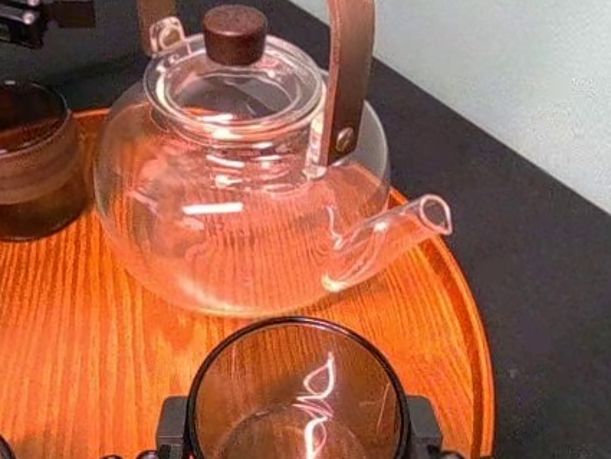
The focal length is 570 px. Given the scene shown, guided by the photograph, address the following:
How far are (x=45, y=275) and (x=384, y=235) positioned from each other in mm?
176

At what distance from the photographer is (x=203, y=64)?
0.245 meters

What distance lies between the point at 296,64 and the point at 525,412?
0.183 metres

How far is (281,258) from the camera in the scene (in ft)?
0.786

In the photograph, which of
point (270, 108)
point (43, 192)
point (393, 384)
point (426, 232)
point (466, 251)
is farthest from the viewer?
point (466, 251)

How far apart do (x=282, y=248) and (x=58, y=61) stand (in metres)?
0.316

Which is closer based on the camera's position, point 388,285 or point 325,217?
point 325,217

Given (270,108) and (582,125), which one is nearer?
(270,108)

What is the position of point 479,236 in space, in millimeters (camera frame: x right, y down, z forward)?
(99, 4, 329)

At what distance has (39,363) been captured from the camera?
24.5 cm

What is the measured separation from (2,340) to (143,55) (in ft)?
0.936

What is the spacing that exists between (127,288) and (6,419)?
0.266ft

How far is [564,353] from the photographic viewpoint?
0.274 meters

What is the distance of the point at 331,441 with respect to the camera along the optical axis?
0.643 feet

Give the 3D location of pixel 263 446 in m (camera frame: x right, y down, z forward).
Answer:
(-0.015, 0.076, 0.195)

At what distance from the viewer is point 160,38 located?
26.8 cm

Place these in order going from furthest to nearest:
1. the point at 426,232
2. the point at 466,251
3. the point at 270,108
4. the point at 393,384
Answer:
the point at 466,251, the point at 270,108, the point at 426,232, the point at 393,384

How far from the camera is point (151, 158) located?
0.241 meters

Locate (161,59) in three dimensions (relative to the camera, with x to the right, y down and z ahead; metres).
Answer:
(-0.066, -0.077, 0.257)

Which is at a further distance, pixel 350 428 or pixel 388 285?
pixel 388 285

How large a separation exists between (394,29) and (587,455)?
0.337 m

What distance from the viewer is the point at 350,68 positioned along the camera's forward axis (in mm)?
197

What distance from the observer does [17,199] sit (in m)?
0.277
